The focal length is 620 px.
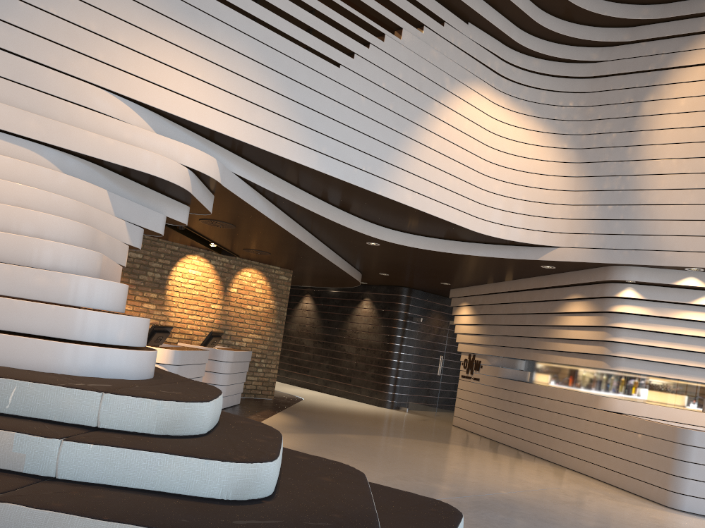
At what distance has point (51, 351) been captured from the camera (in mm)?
3095

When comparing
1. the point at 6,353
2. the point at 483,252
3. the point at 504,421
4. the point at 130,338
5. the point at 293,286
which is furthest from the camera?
the point at 293,286

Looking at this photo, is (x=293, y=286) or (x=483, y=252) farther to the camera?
(x=293, y=286)

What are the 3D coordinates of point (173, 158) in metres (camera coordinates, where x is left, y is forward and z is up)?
(1.44, 5.11, 0.84)

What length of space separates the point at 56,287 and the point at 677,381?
25.0ft

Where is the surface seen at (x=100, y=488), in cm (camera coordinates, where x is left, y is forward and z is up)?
(102, 241, -90)

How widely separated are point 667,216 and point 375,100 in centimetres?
366

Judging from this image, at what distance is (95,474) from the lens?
2439 millimetres

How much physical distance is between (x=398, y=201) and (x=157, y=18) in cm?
299

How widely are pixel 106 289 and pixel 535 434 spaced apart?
7.61 meters

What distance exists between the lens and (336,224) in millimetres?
7737

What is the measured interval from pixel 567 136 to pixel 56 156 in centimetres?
611

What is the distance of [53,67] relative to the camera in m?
4.50

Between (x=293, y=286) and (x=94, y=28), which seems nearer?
(x=94, y=28)

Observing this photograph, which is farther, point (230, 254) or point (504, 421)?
point (230, 254)

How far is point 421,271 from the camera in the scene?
10.9 m

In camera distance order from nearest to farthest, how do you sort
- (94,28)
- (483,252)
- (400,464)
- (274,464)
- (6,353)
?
(274,464) → (6,353) → (94,28) → (400,464) → (483,252)

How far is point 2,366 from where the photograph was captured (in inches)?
120

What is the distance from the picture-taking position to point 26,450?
8.01ft

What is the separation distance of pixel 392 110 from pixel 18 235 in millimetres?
4250

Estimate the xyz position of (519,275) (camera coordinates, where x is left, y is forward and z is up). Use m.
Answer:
(-2.55, 9.61, -0.18)

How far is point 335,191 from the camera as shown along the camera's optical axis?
6841 millimetres

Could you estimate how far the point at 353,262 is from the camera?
11.0 m
